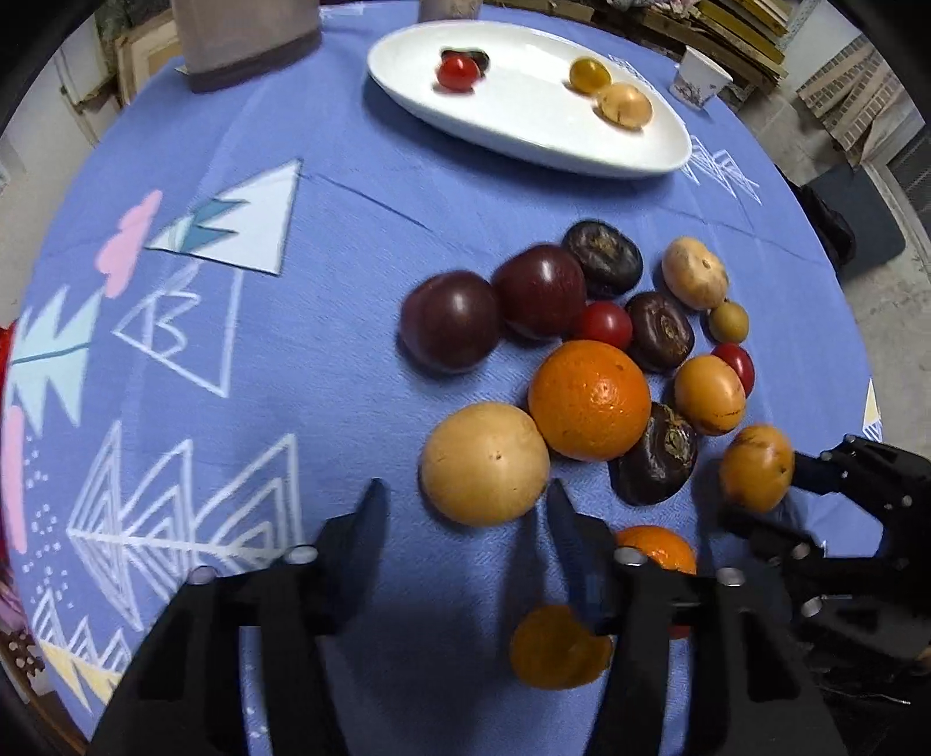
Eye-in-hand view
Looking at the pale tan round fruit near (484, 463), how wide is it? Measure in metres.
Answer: 0.045 m
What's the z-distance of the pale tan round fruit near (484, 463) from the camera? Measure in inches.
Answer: 4.4 in
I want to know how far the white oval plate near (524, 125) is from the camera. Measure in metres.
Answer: 0.191 m
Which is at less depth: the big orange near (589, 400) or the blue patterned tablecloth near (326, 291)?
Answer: The big orange
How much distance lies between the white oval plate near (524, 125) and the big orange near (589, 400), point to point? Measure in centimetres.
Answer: 20.1 cm
